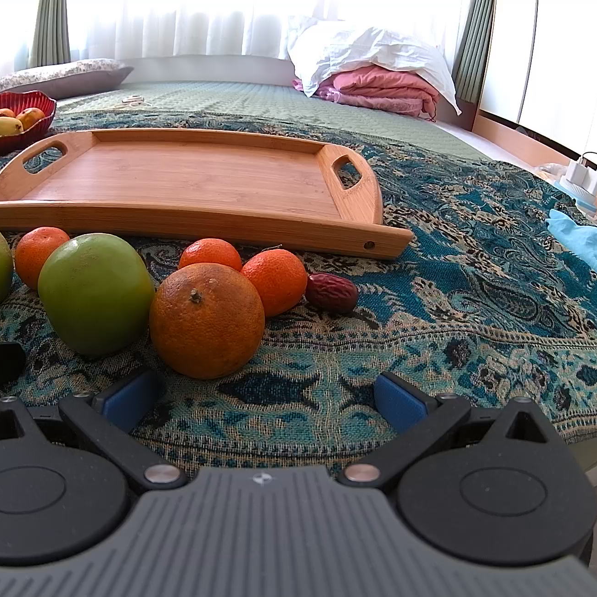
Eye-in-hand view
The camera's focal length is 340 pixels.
In distance from the camera, the wooden tray @ (177, 183) compared with the red bowl @ (19, 104) is closer.
To place the pillow @ (327, 48) at the red bowl @ (19, 104), the robot would have to move it horizontally to the left in the image.
To place the pillow @ (327, 48) at the wooden tray @ (177, 183), the robot would have to move it horizontally to the left in the image.
The tangerine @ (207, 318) is placed, relative to the red bowl @ (19, 104), to the right in this shot.
